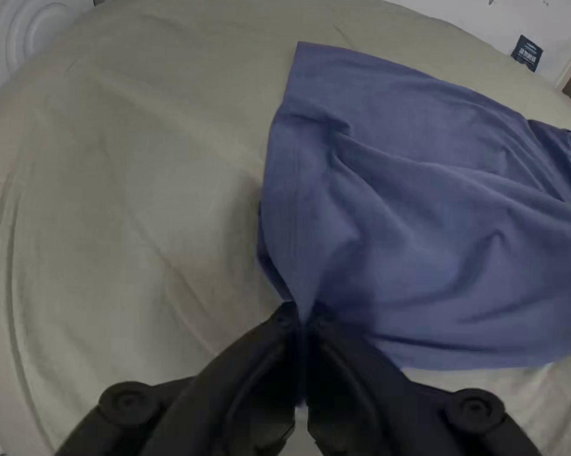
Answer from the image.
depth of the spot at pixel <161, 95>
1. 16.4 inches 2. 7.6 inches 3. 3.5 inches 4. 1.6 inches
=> 2
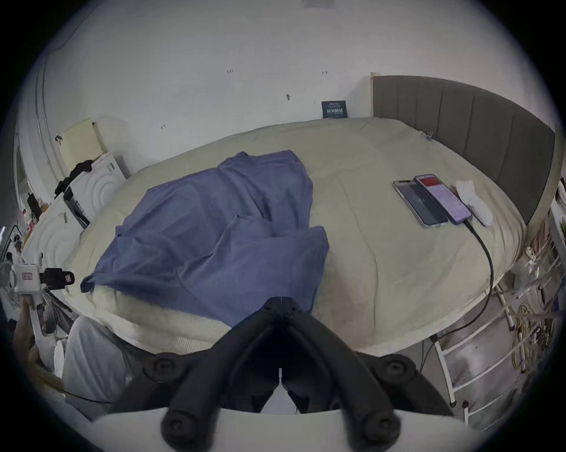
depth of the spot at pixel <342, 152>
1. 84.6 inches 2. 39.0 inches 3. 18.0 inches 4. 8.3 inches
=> 3
